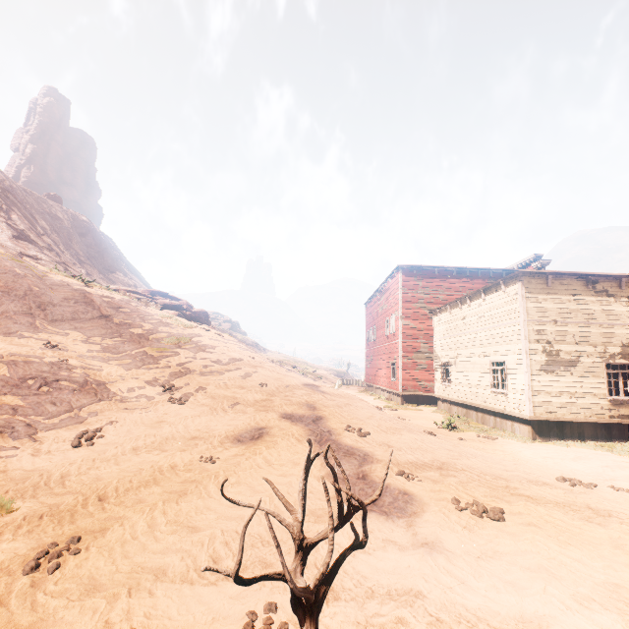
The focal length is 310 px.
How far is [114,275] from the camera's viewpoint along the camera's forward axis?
57875 mm

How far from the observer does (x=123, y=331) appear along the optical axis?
14539mm

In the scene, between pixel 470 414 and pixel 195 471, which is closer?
pixel 195 471

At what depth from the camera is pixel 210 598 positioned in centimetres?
350

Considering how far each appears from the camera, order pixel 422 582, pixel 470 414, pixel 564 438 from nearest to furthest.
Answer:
pixel 422 582, pixel 564 438, pixel 470 414

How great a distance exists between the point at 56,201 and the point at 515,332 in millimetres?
73158

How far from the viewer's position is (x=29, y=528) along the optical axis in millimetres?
4633

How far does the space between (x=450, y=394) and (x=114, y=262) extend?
6634cm

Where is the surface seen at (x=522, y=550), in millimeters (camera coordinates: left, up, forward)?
(-3111, -3538, 4707)

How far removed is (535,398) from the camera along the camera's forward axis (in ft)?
43.1

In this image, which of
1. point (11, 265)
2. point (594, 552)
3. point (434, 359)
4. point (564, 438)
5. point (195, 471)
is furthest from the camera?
point (434, 359)

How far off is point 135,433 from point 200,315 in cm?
2449

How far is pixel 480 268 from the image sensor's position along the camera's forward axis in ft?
84.5

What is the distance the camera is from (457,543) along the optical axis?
4.78 meters

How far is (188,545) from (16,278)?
51.2 feet

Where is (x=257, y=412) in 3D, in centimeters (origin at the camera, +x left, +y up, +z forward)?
(182, -314, 1011)

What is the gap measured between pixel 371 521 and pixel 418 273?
2302 cm

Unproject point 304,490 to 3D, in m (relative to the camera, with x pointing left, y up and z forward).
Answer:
(0.09, -1.51, 2.70)

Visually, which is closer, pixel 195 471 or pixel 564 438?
pixel 195 471

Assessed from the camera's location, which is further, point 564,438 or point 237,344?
point 237,344

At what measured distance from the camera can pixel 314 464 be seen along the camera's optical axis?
24.0 feet

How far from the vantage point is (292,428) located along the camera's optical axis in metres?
9.32

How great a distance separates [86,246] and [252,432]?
63.0m
